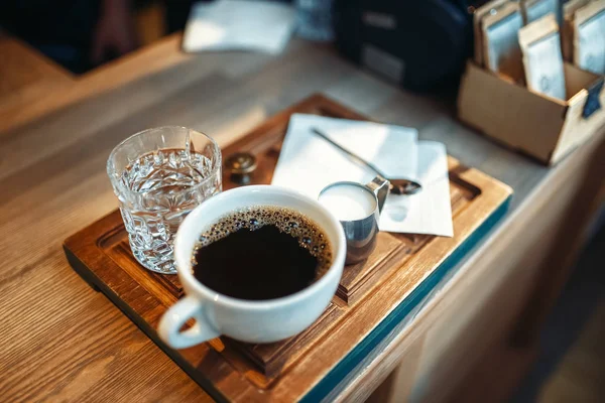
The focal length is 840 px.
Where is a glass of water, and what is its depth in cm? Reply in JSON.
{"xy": [162, 186], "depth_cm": 63.1}
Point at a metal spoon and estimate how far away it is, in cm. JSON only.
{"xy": [393, 181], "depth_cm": 67.7}
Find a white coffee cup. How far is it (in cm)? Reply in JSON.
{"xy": [242, 310], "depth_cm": 50.6}
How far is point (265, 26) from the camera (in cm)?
91.3
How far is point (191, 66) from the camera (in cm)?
85.8
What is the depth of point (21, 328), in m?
0.596
